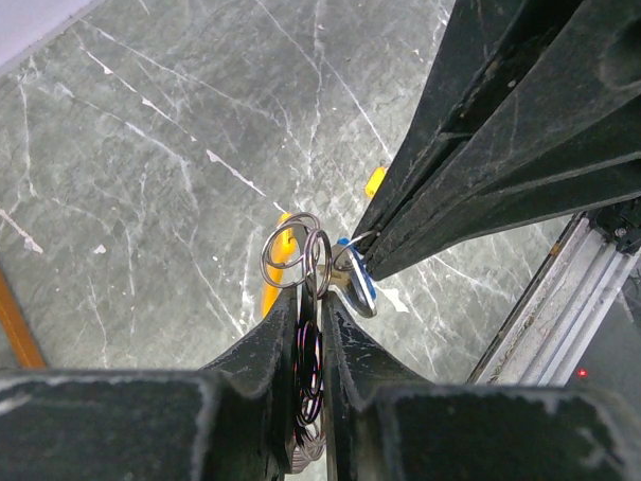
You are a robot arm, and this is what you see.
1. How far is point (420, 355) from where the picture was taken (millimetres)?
493 mm
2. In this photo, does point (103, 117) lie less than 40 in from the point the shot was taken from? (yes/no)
yes
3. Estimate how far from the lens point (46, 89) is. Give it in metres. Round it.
0.54 m
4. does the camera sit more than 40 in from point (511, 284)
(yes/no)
no
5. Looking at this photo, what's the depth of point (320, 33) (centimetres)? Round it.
62 cm
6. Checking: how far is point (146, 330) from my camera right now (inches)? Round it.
18 in
